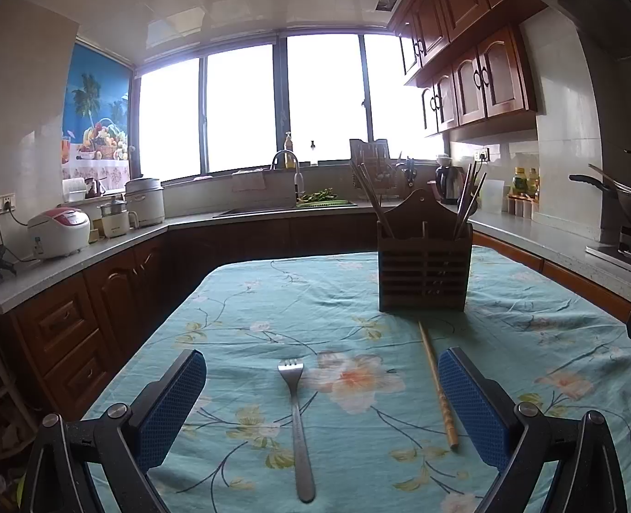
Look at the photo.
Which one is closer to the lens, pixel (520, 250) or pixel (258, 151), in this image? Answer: pixel (520, 250)
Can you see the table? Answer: yes
